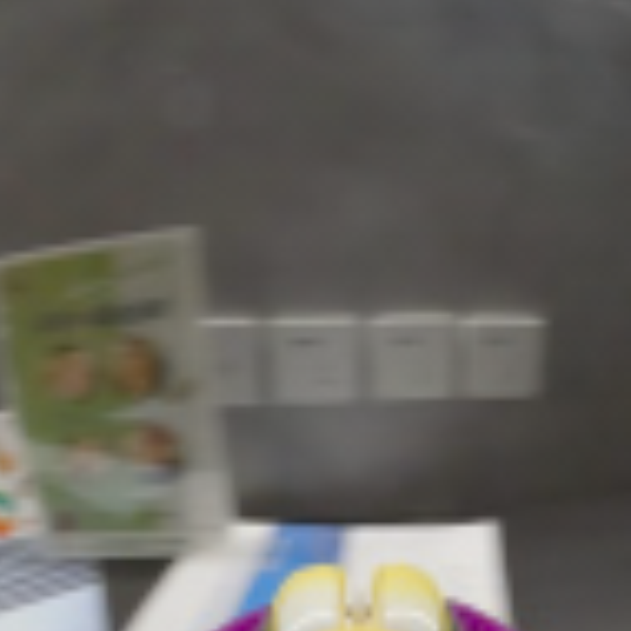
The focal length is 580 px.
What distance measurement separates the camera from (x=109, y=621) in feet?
1.446

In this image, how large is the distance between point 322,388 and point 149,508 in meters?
0.216

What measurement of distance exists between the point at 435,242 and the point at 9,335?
0.436m

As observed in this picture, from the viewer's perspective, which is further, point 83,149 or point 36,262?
point 83,149

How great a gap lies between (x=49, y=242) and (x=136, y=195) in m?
0.106

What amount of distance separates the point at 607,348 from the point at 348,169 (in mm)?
361

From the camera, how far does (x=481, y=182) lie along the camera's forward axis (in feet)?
1.933

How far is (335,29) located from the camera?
1.833ft

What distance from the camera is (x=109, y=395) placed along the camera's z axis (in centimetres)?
52.0

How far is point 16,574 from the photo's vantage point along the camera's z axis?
0.483 metres

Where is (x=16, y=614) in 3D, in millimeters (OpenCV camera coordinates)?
(-275, 257, 420)

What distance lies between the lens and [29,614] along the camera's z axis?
0.422m

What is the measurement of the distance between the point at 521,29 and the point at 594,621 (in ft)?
2.009

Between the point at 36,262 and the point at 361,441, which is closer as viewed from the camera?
the point at 36,262

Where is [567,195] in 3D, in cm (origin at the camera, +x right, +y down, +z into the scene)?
(27.7, -14.0, 59.6)

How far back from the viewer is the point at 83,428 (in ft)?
1.717

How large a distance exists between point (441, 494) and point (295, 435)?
0.605 ft

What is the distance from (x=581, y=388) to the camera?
627mm

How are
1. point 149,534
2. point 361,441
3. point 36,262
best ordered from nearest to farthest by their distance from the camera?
1. point 36,262
2. point 149,534
3. point 361,441

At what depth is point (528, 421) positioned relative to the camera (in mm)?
628

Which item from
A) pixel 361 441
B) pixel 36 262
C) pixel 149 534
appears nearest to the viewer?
pixel 36 262

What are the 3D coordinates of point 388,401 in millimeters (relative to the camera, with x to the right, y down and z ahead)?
(78, 91, 613)

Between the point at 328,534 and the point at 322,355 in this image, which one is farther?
the point at 322,355
